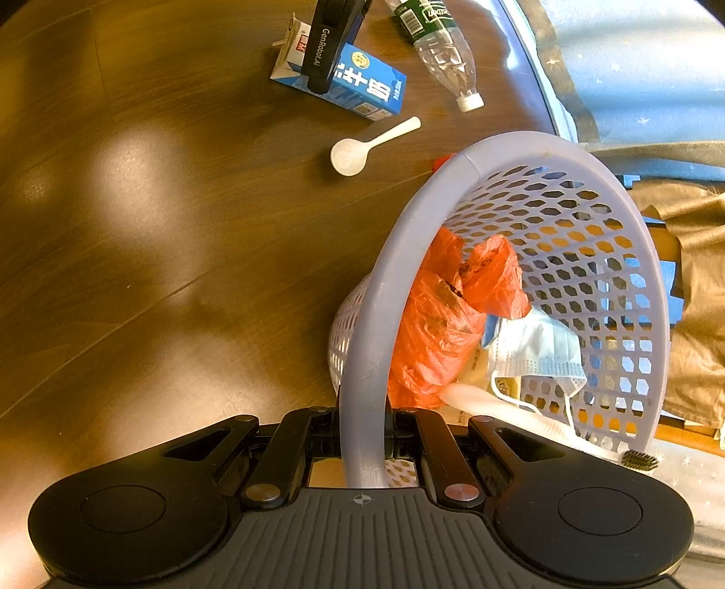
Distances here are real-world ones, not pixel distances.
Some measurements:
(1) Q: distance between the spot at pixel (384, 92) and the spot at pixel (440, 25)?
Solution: 17.4 cm
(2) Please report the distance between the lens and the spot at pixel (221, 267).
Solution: 23.5 cm
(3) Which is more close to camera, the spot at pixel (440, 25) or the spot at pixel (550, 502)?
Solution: the spot at pixel (550, 502)
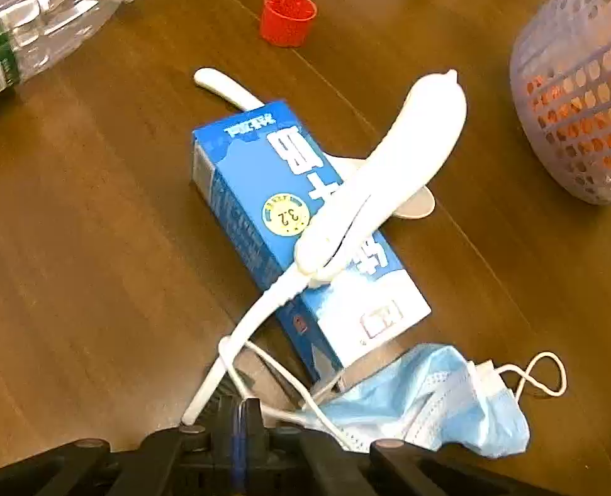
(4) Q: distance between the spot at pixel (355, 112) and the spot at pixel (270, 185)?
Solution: 12.1 cm
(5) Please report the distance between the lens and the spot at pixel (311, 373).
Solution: 20.8 cm
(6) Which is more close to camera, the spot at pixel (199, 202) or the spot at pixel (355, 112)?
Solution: the spot at pixel (199, 202)
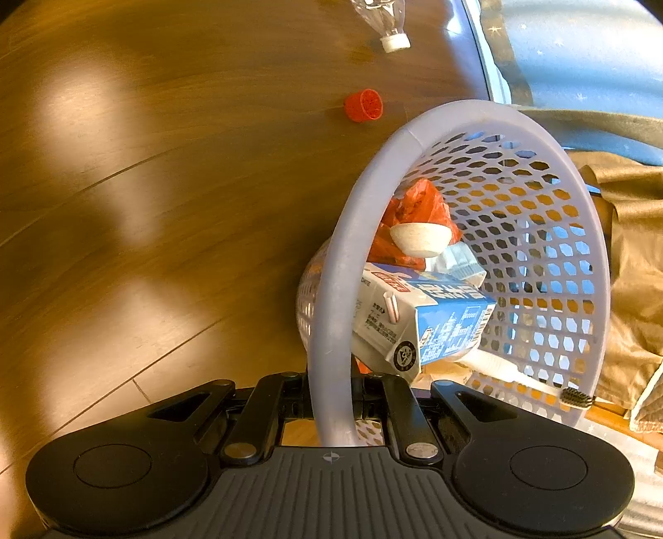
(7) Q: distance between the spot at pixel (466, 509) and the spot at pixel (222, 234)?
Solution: 21.2 cm
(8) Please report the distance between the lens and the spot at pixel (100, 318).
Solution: 16.9 cm
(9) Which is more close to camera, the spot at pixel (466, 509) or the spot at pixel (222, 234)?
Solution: the spot at pixel (466, 509)
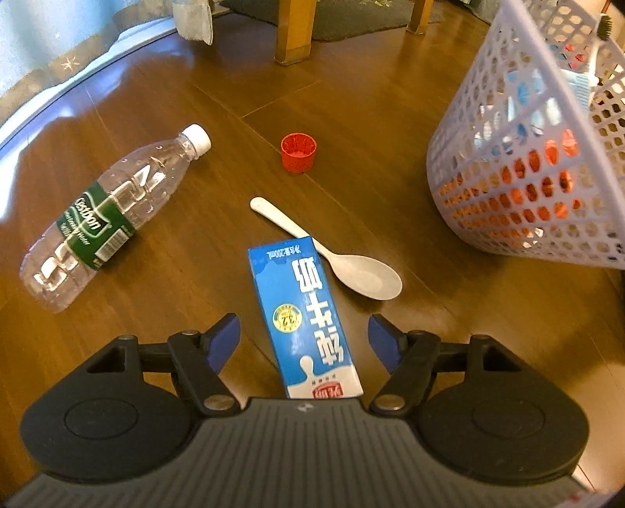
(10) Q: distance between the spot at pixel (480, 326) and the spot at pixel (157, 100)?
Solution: 49.4 cm
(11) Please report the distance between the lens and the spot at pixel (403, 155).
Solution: 32.1 cm
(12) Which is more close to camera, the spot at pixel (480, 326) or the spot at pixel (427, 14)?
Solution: the spot at pixel (480, 326)
